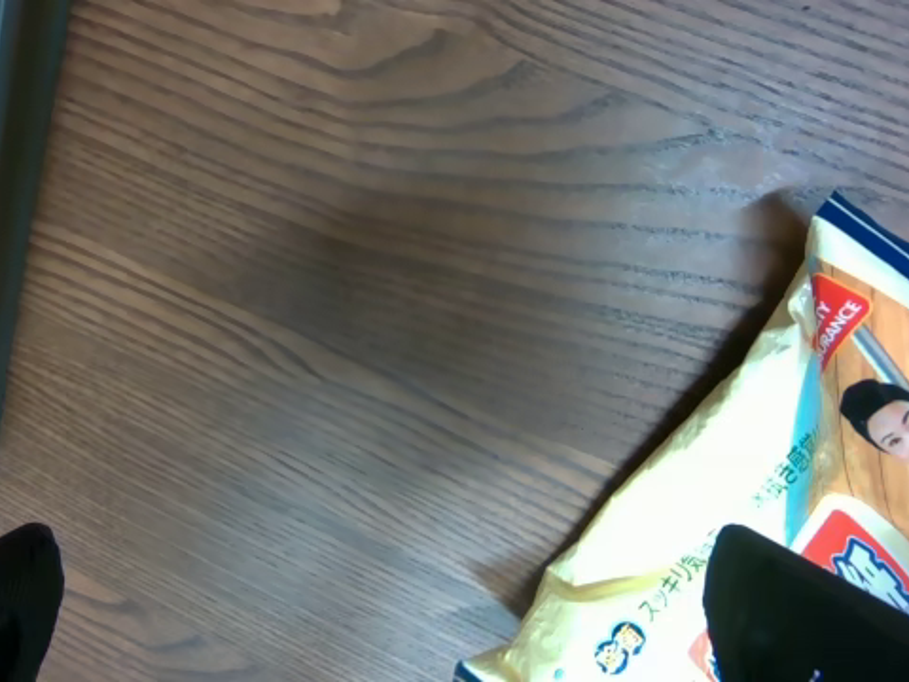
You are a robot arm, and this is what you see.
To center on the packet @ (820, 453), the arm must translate right.
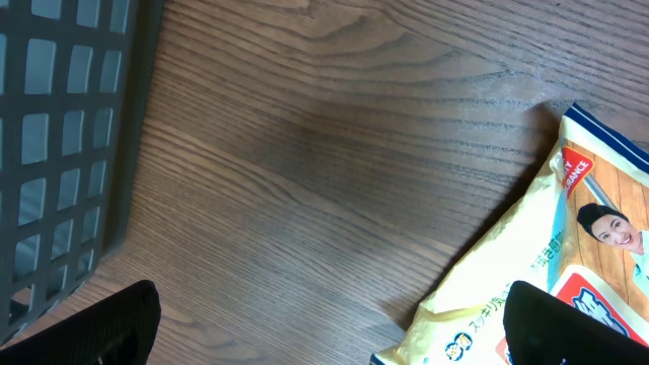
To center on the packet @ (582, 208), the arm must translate right.
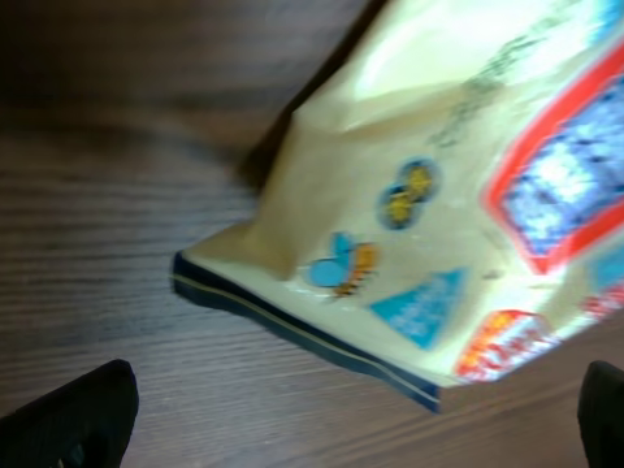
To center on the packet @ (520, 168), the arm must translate right.
